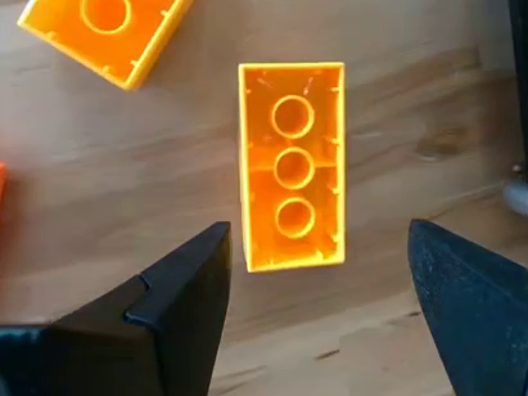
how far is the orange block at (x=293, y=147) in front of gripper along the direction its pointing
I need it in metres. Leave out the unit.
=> 0.028
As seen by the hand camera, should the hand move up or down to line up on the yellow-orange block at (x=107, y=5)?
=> up
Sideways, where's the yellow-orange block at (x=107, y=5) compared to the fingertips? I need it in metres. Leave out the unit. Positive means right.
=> -0.059
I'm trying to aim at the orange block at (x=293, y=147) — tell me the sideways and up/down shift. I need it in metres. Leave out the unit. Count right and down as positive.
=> -0.007, -0.016
